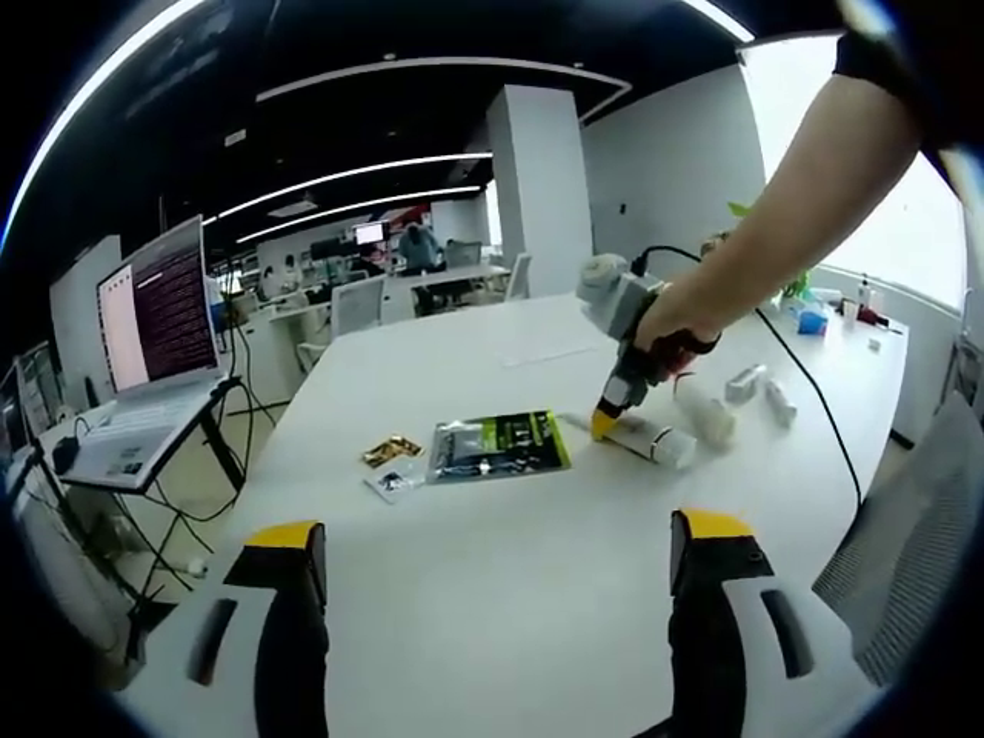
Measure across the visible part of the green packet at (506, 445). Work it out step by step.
Physical size ≈ 16.1 cm
Edges: (431, 455), (562, 438)
Size in pixels = sqrt((562 - 431)^2 + (455 - 438)^2) = 132 px
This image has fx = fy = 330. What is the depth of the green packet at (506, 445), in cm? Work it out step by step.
Distance = focal length * physical size / size in pixels = 330 * 16.1 / 132 = 40.3 cm
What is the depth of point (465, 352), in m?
0.719
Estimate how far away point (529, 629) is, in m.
0.174
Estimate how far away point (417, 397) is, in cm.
54.2
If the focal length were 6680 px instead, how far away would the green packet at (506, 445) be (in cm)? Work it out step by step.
Distance = focal length * physical size / size in pixels = 6680 * 16.1 / 132 = 814.8 cm
